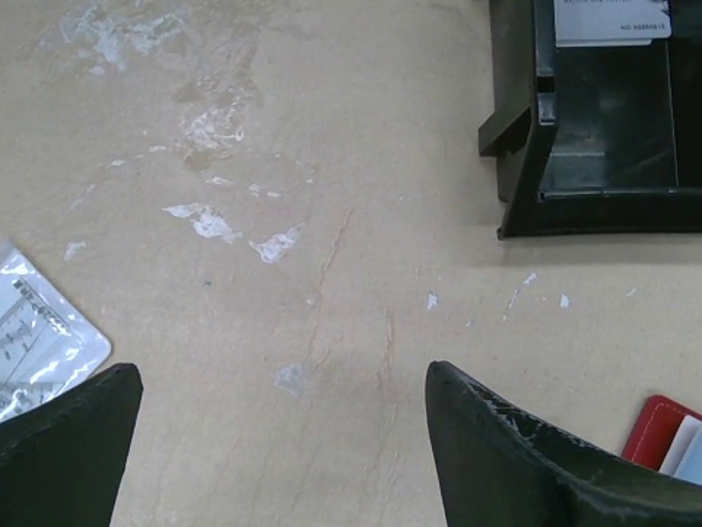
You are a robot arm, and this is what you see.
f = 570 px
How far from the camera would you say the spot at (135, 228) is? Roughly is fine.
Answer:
Estimated at 29cm.
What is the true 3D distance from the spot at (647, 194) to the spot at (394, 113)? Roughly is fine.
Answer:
Just about 13cm.
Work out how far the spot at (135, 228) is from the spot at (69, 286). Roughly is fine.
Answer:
It's about 5cm.
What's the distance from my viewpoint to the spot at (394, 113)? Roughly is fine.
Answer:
That's 31cm.
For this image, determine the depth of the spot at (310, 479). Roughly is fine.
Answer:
Maybe 29cm.
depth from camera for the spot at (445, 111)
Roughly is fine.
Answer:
Its depth is about 32cm.
